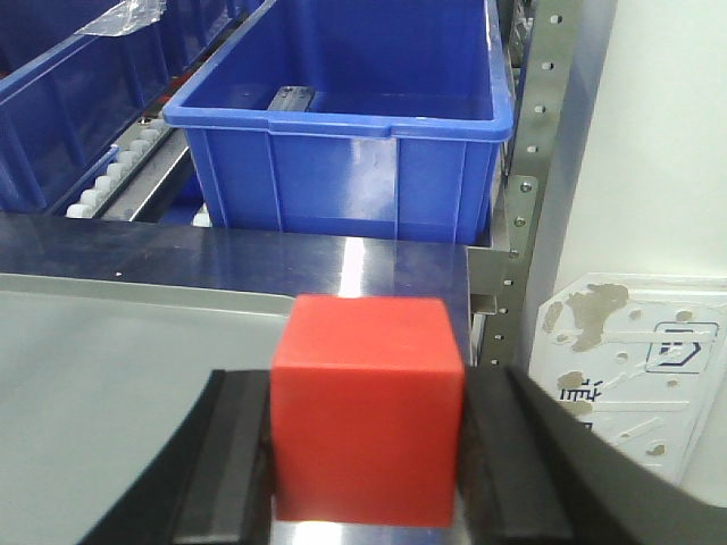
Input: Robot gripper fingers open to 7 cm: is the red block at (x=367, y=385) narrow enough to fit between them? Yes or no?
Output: yes
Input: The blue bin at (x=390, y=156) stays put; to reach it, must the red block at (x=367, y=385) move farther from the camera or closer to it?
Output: farther
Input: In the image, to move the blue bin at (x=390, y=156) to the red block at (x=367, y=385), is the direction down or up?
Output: down
